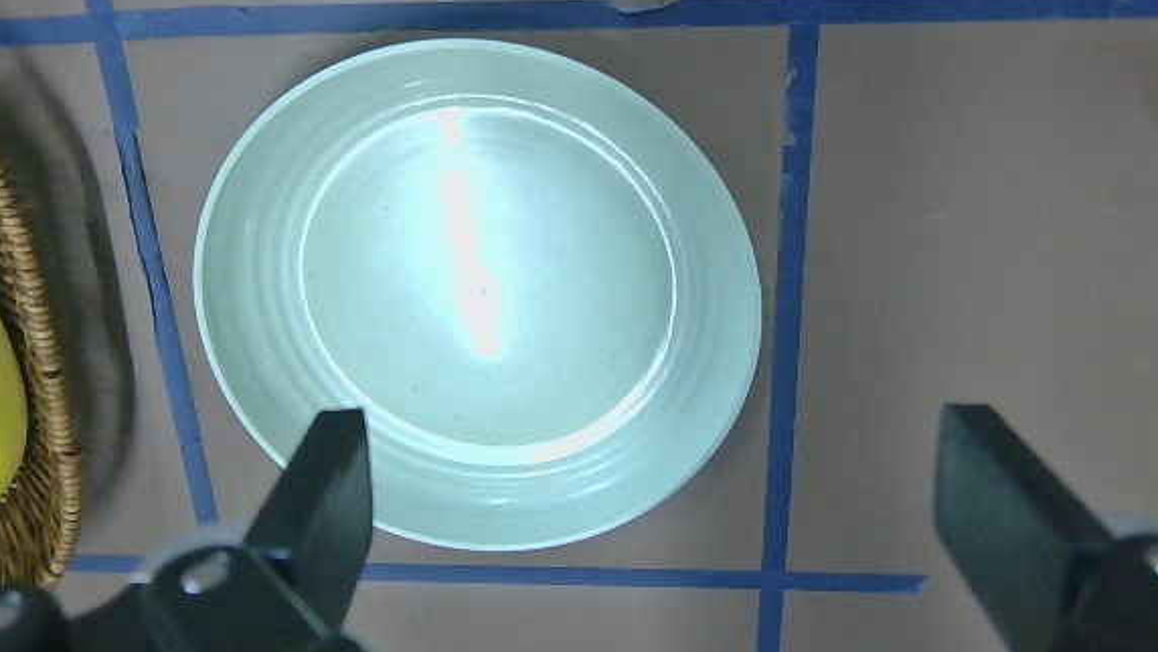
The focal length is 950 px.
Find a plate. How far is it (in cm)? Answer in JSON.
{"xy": [460, 241], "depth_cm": 33.9}
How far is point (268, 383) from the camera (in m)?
0.352
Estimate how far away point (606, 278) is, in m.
0.340
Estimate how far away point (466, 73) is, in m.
0.306
